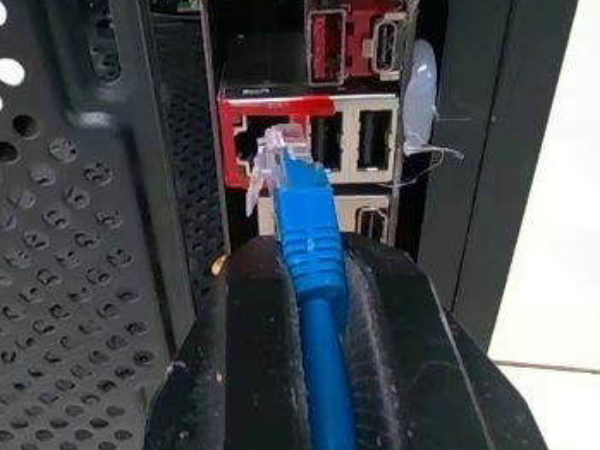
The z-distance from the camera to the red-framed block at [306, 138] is 12.3 cm.
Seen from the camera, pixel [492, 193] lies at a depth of 12.8 cm.
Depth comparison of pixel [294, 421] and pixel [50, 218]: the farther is pixel [50, 218].
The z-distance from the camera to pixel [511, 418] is 6.5 cm.
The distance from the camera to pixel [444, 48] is 11.1 cm.
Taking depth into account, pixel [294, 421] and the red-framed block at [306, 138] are 7.0 cm apart.
